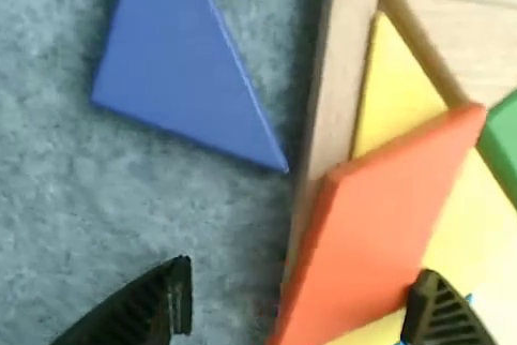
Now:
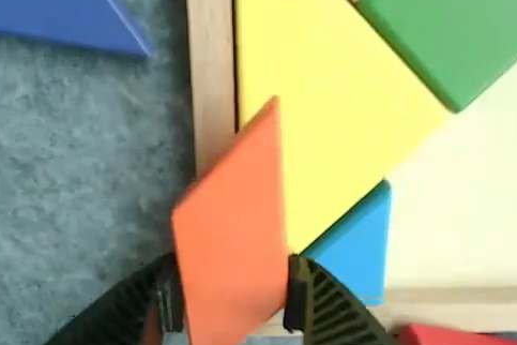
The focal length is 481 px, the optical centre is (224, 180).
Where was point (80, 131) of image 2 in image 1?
[181, 204]
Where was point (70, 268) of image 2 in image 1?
hidden
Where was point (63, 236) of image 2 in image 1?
hidden
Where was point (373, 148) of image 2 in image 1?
[468, 256]
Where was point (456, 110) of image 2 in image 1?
out of view
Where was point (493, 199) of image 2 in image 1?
out of view
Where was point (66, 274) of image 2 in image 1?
hidden
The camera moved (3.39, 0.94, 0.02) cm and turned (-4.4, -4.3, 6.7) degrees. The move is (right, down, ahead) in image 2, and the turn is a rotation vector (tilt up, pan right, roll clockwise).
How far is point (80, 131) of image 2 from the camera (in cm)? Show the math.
In image 1: (181, 204)
Lens distortion: small
Corrected for the turn = (181, 204) rotated by (4.4, 4.3, -6.7) degrees = (218, 170)
Parallax in x = 218 - 80 = 138 px
Pixels from centre = 218 - 224 = -6 px
Depth = (focal length * move right - pixels from centre * move ahead) / parallax = (481 * 3.39 - (-6) * 0.02) / 138 = (1630.59 - (-0.12)) / 138 = 1630.71 / 138 = 11.8 cm
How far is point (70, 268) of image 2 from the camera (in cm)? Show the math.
In image 1: hidden, so can't triangulate
Depth ~ 13.2 cm
